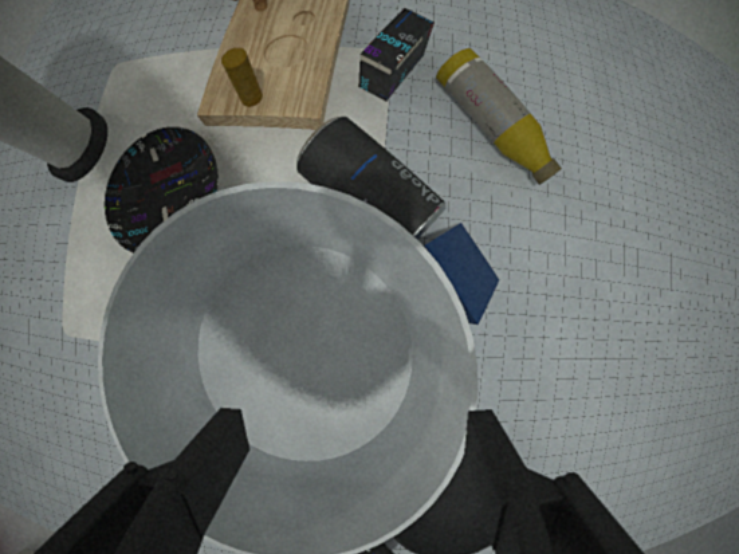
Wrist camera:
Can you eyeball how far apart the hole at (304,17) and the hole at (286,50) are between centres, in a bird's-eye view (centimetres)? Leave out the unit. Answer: 5
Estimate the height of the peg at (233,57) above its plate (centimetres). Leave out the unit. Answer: 7
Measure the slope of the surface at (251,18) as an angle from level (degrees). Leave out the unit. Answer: 1
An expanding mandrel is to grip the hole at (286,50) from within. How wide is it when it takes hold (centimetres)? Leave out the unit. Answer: 5
